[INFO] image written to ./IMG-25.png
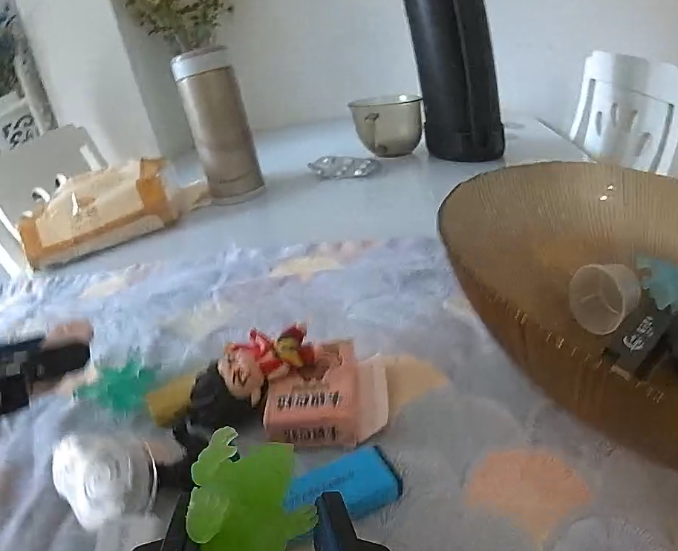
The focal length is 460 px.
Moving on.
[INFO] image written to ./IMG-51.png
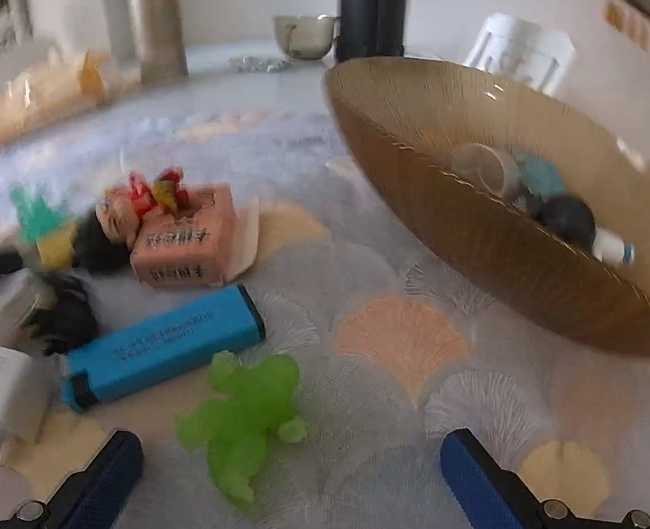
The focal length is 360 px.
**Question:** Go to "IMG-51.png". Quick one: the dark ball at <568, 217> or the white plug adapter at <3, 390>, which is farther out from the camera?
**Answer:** The dark ball.

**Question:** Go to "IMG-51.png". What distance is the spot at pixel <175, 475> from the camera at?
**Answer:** 9.2 cm.

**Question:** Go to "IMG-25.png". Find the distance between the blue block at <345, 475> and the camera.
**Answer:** 16.8 cm.

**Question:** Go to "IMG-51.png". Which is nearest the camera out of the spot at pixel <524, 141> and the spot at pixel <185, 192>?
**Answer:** The spot at pixel <185, 192>.

